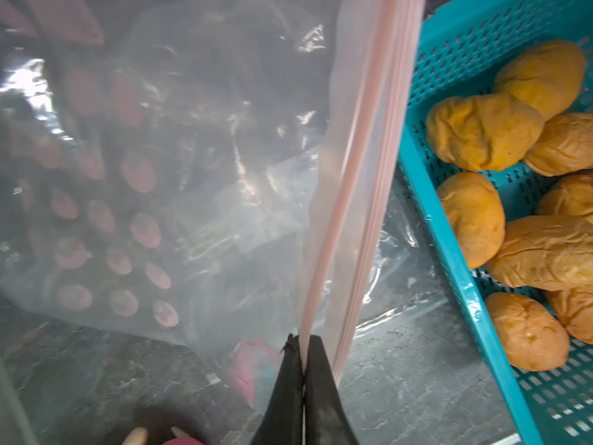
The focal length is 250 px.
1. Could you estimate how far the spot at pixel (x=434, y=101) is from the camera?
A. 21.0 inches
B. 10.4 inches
B. 10.4 inches
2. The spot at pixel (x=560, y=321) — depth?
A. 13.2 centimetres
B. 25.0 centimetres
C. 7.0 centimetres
B. 25.0 centimetres
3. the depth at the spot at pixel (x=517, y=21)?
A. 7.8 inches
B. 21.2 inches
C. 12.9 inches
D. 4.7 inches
A. 7.8 inches
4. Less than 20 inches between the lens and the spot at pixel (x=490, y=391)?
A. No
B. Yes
B. Yes
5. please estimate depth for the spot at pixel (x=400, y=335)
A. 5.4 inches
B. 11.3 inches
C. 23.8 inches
B. 11.3 inches
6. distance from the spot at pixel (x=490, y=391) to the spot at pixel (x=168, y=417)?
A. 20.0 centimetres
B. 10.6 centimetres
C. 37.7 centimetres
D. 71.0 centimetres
C. 37.7 centimetres
